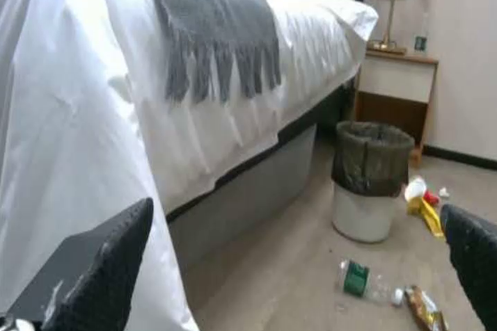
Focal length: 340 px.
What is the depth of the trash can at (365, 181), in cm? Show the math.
Actual span ~ 21.1 cm
Endpoints: (332, 178), (401, 185)
Span in the image = sqrt((401 - 332)**2 + (185 - 178)**2) = 69 px
Distance = focal length * actual span / span in the image = 340 * 21.1 / 69 = 104.0 cm
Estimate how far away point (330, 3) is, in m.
1.515
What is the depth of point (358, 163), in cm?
102.6
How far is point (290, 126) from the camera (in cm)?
121.2
